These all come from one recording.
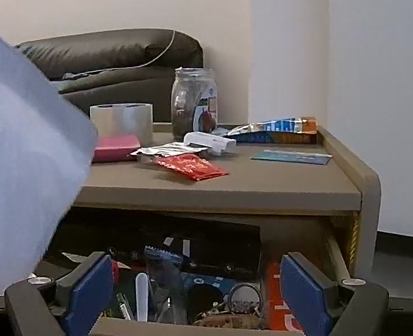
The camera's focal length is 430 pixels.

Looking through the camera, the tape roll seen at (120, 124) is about 58 cm away.
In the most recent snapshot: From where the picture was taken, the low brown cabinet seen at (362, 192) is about 35 cm away.
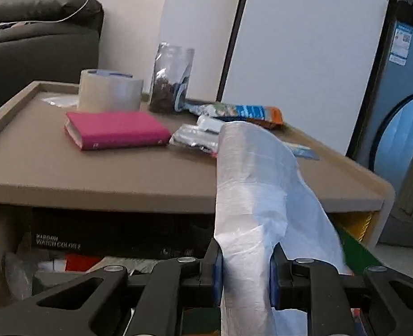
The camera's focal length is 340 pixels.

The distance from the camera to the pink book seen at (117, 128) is 33 cm.
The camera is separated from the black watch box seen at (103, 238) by 29 cm.
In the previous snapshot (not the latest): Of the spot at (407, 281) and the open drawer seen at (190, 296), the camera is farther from the spot at (407, 281).
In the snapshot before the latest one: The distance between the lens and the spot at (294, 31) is 119 cm.
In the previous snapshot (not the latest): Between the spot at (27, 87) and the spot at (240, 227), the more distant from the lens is the spot at (240, 227).
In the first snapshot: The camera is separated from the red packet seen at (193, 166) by 41 cm.
